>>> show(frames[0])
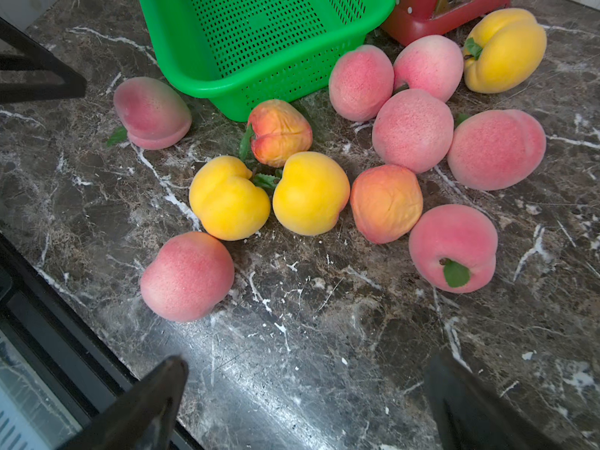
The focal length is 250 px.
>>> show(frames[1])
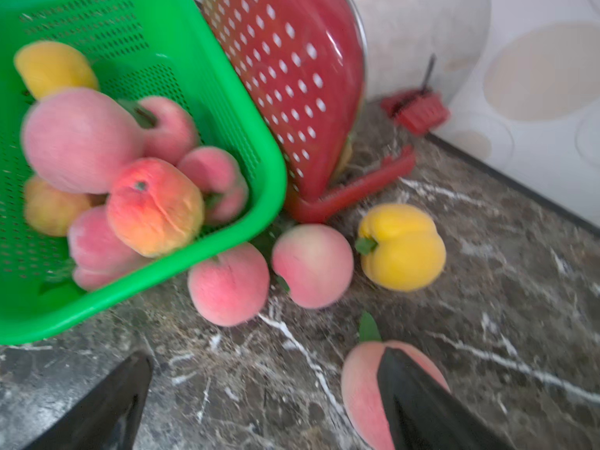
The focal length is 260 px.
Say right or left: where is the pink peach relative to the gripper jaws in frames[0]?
Right.

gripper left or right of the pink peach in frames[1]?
Right.

